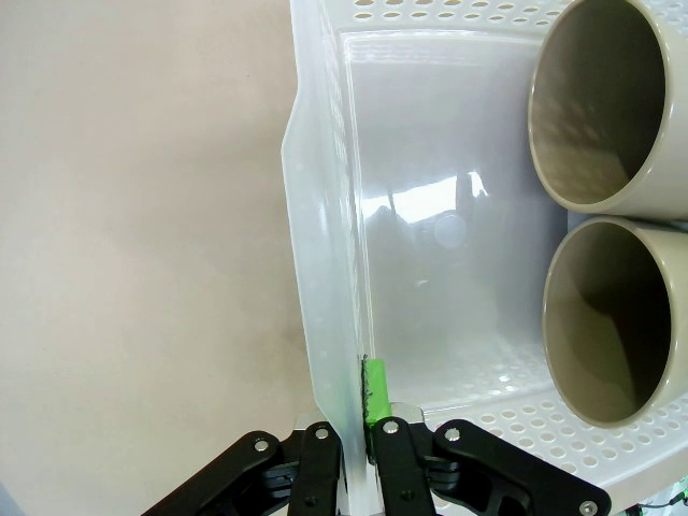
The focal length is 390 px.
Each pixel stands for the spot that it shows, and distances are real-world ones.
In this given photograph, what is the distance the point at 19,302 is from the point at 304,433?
0.720 ft

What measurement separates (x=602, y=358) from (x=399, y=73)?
15.5cm

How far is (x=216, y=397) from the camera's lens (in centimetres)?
20.2

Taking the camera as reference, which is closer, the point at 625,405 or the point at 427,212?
the point at 625,405

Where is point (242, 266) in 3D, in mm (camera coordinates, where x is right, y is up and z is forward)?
(-48, -1, 182)

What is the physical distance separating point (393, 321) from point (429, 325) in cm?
1.8

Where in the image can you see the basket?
[323, 270]

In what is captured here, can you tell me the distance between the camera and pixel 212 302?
18.7 cm

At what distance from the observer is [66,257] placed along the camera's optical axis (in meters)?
0.18

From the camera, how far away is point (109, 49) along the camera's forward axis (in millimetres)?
153

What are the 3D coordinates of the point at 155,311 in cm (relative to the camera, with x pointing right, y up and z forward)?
(-10.0, -2.5, 18.9)

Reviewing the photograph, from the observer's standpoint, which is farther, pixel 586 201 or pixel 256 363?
pixel 256 363

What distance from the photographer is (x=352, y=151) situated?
16.5cm

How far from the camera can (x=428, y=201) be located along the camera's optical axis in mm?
171

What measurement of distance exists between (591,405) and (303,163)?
14.1 centimetres

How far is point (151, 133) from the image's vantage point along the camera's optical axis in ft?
0.54

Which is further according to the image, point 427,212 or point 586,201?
point 427,212

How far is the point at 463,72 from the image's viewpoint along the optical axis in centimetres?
15.4
